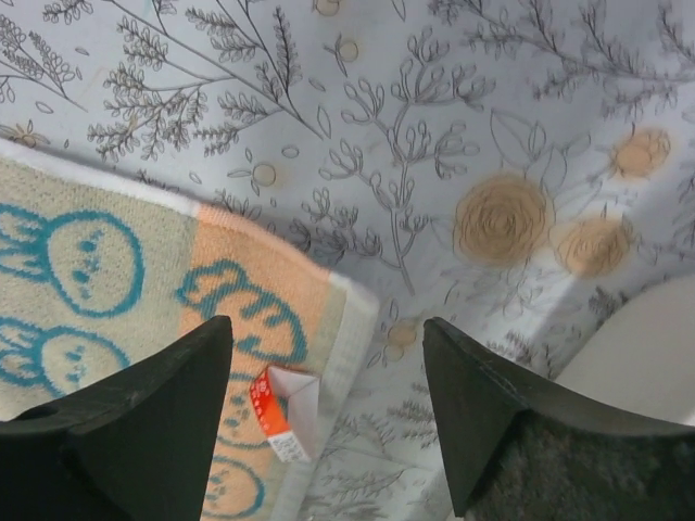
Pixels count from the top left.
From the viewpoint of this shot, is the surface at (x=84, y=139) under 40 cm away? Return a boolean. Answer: True
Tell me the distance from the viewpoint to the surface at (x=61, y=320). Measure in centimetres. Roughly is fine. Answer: 21 cm
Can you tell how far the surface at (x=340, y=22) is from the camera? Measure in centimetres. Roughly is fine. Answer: 16 cm
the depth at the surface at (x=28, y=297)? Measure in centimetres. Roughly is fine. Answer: 21 cm
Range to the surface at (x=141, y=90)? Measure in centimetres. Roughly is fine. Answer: 17 cm
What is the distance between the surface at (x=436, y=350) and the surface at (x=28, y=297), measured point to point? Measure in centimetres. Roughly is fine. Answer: 19 cm
